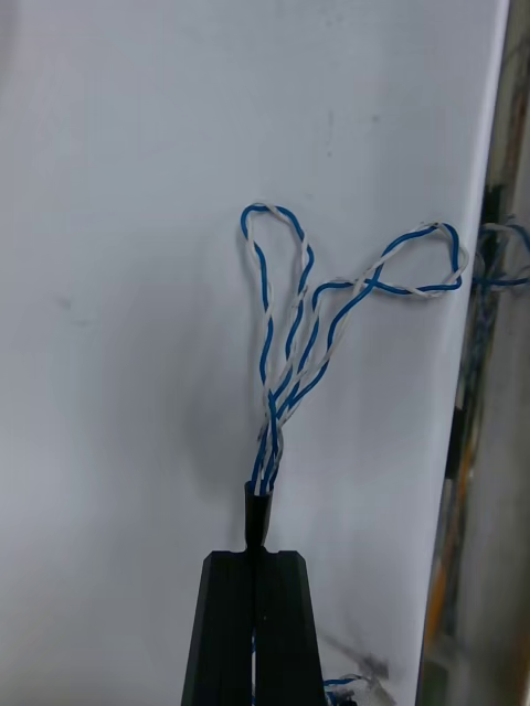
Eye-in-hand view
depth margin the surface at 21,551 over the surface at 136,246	2.6 centimeters
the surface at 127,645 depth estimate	13.7 centimeters
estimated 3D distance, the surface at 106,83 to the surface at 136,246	3.5 centimeters
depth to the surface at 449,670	13.0 centimeters
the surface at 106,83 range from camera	9.3 centimeters
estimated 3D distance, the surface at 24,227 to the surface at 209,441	6.9 centimeters
